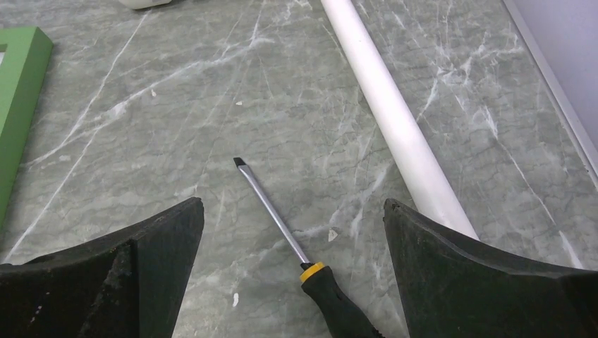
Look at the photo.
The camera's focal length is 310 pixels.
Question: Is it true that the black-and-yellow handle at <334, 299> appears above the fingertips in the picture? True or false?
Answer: False.

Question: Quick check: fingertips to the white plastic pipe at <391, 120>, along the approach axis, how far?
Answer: Roughly 3.5 inches.

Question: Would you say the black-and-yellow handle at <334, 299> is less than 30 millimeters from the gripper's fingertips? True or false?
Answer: False.

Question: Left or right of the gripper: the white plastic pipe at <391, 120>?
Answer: Right.

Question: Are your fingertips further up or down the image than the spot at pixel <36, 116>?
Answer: Down.

